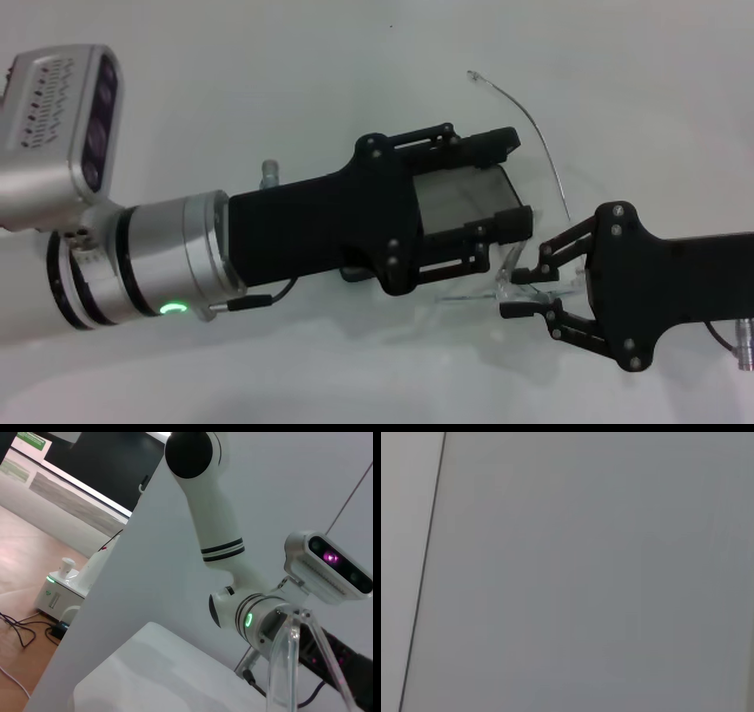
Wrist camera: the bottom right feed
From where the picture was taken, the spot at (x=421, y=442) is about eighty-six centimetres away.
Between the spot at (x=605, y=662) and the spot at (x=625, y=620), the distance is five centimetres.
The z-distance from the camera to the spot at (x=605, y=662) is eighty-one centimetres.
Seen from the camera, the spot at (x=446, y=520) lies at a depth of eighty-nine centimetres.
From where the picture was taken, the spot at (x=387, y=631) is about eighty-one centimetres away.
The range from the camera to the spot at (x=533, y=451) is eighty-nine centimetres.
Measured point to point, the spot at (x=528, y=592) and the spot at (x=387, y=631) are sixteen centimetres apart.
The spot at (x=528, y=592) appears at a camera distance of eighty-five centimetres.
